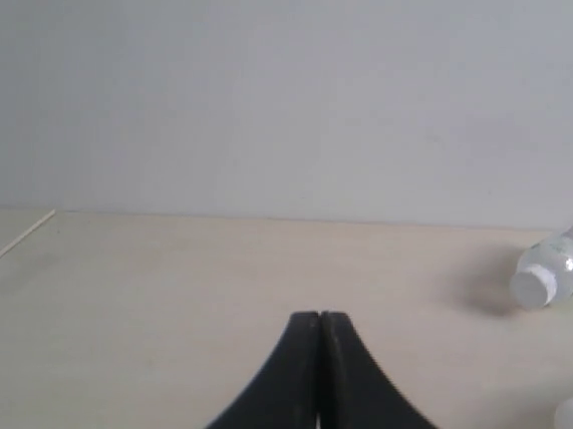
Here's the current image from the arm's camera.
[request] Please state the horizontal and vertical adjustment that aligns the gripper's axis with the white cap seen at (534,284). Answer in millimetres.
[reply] Right 212 mm; down 165 mm
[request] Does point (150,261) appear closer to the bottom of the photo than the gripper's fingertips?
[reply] No
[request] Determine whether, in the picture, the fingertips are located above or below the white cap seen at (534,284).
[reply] Below
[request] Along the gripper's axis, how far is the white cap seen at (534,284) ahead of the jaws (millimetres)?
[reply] 339 mm
